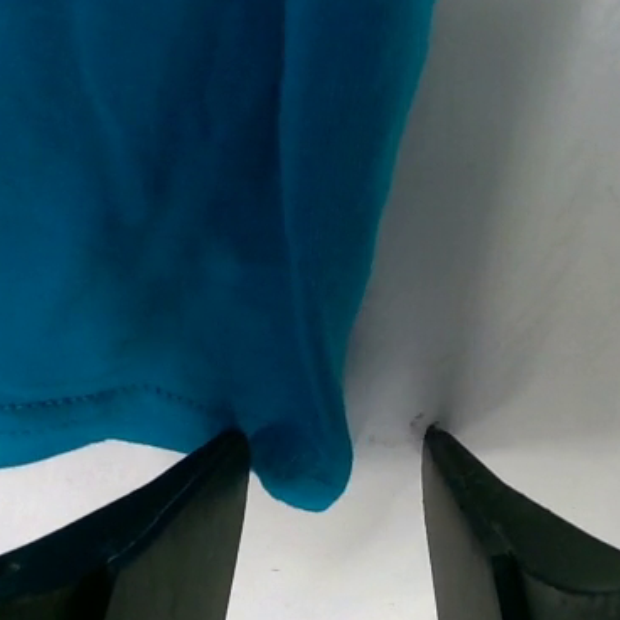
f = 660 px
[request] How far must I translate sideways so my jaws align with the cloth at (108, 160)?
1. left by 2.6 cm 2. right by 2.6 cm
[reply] 1
